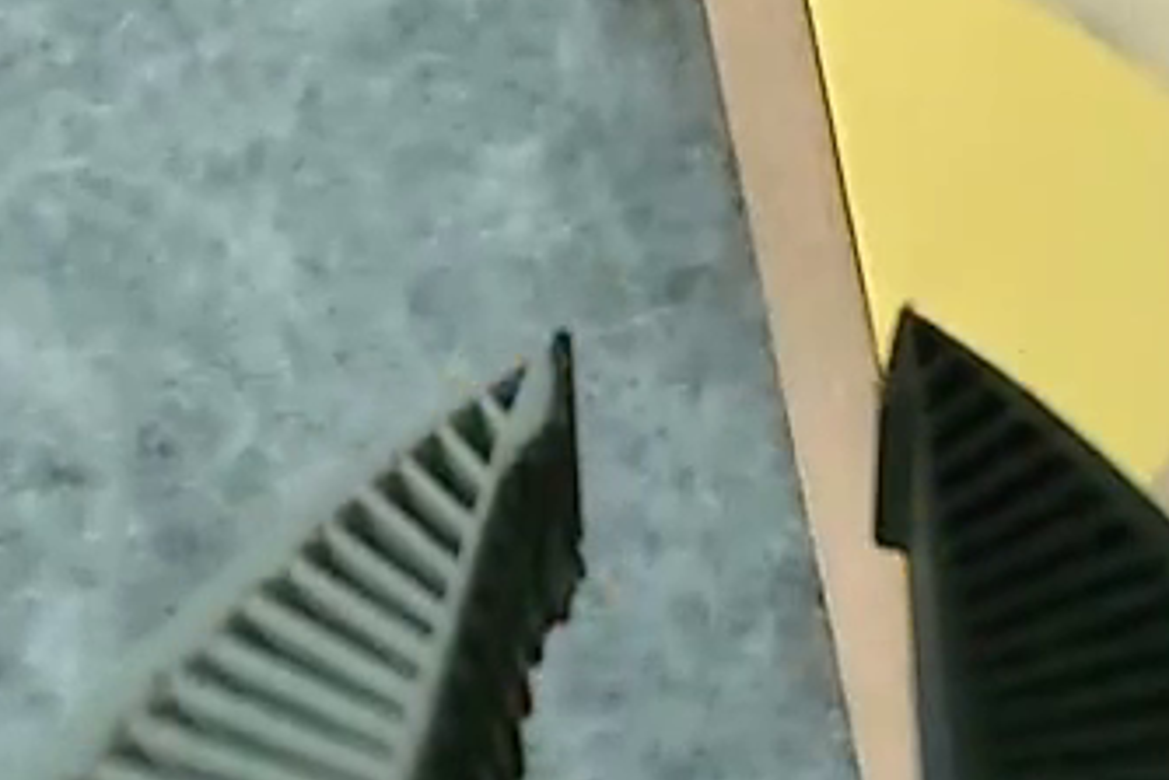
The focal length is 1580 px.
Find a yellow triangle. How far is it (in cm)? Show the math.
Pixel: (1069, 218)
Endpoints: (871, 312), (1066, 22)
Apparent span = sqrt((1066 - 871)^2 + (312 - 22)^2) = 349 px
Real span: about 3.6 cm
Distance from the camera = focal length * real span / apparent span = 1580 * 3.6 / 349 = 16.3 cm
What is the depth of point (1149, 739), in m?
0.09
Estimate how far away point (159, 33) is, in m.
0.17
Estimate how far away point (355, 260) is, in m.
0.17
